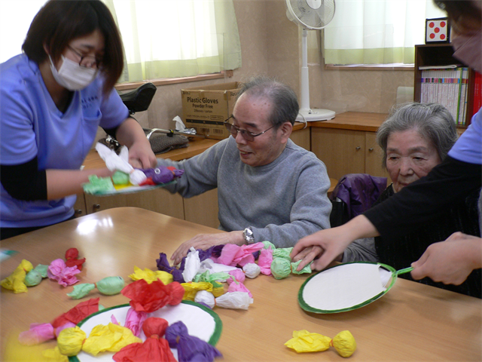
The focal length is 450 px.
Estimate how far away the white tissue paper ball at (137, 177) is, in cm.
130.8
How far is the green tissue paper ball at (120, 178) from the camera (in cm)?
129.3
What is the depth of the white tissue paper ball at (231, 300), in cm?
104.0
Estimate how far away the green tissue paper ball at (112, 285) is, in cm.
114.1
